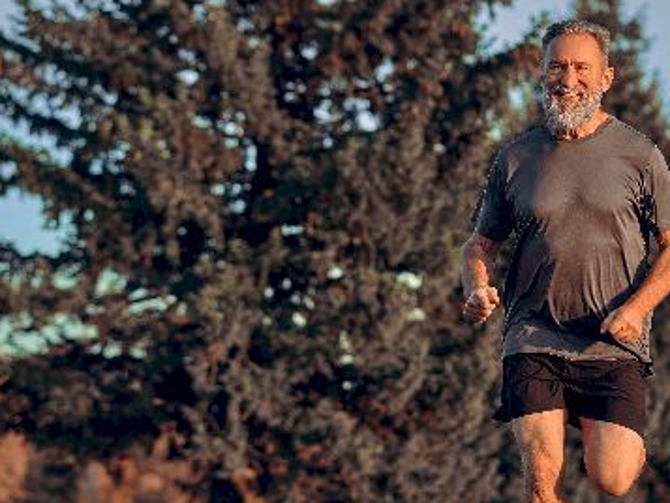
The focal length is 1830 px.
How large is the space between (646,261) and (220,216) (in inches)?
622

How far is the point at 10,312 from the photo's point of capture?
2451cm

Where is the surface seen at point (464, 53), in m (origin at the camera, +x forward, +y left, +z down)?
(25.43, -1.80, -2.75)

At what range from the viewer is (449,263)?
24.0 m

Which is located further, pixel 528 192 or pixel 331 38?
pixel 331 38

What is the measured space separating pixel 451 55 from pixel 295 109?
2288 mm

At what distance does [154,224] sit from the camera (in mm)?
24011

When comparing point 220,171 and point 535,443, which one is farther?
point 220,171

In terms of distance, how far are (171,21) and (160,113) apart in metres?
1.65

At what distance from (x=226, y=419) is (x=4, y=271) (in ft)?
12.1

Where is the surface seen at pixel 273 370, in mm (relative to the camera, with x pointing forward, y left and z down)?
(23607, 798, 1537)

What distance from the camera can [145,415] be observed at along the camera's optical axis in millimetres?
24449

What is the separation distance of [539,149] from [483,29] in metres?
17.3

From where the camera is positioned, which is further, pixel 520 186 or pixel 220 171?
pixel 220 171

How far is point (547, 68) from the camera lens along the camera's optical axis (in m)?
8.42

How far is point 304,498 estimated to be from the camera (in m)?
24.9

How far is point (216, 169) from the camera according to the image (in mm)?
24095

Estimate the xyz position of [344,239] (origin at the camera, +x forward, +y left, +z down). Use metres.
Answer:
(23.82, -0.12, -0.16)

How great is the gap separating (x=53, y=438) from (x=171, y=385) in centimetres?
188

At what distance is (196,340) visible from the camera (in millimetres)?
23636

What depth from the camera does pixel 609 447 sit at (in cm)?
827
